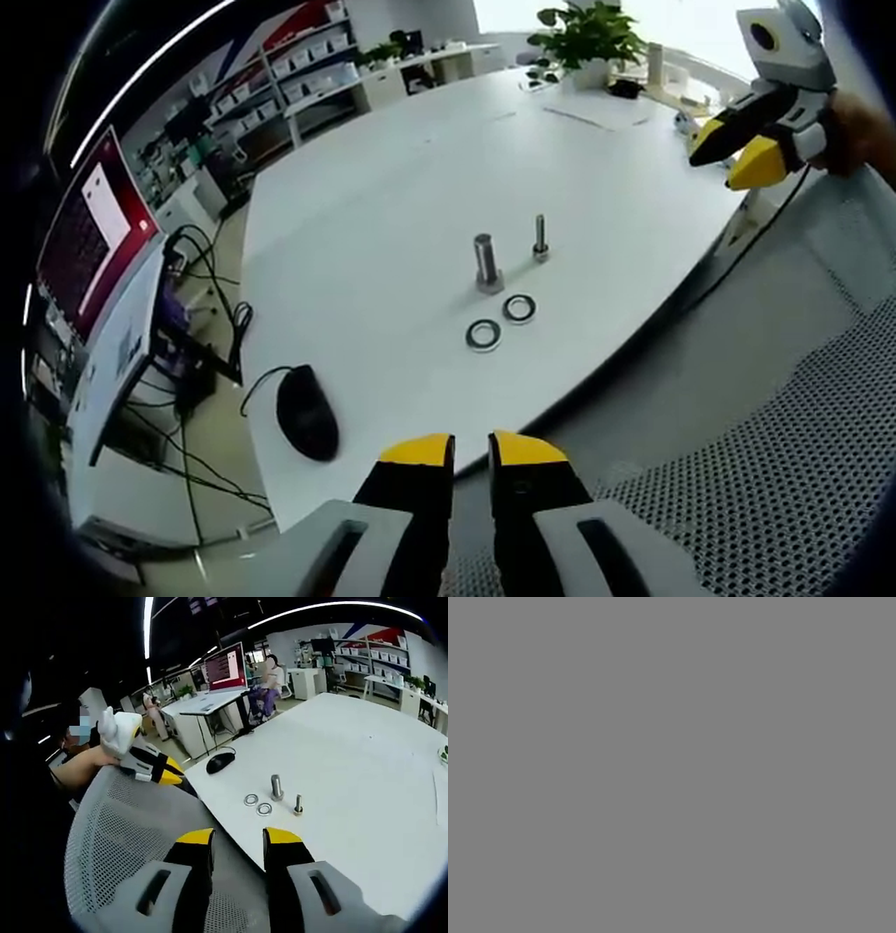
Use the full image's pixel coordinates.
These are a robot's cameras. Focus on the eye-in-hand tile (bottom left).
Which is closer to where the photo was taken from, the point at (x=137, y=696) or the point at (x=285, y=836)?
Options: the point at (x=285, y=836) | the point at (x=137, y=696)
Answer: the point at (x=285, y=836)
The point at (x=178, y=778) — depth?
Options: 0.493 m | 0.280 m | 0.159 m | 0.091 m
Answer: 0.280 m
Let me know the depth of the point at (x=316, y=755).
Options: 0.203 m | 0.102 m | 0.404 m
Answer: 0.404 m
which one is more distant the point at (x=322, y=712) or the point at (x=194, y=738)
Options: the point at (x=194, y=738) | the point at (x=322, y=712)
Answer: the point at (x=194, y=738)
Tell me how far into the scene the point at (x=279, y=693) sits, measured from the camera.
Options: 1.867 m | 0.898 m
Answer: 1.867 m
